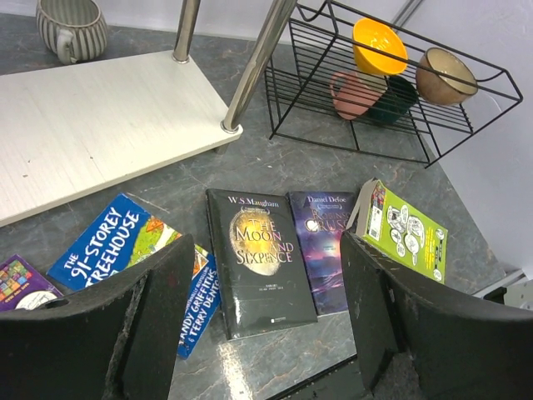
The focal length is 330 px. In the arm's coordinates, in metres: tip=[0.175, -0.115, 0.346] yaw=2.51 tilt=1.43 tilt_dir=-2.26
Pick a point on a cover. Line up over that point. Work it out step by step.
Cover: pixel (265, 292)
Spot straight below the gripper: (172, 341)
Gap right in the image ≈ 0.115 m
Gap up in the image ≈ 0.067 m
Image right, in the arm's axes = (cos(yaw), sin(yaw)) = (cos(2.51), sin(2.51)) = (-0.807, 0.590)
Image up, in the arm's axes = (-sin(yaw), cos(yaw)) = (-0.590, -0.807)
Move = gap right × image right + gap up × image up = 0.115 × (-0.807, 0.590) + 0.067 × (-0.590, -0.807) = (-0.132, 0.014) m
New position = tip + move = (0.175, -0.115) + (-0.132, 0.014) = (0.043, -0.101) m
Distance to move = √((-0.132)² + 0.014²) = 0.133 m
Lined up before the move (within 0.02 m)? 0.133 ≥ 0.02, so no
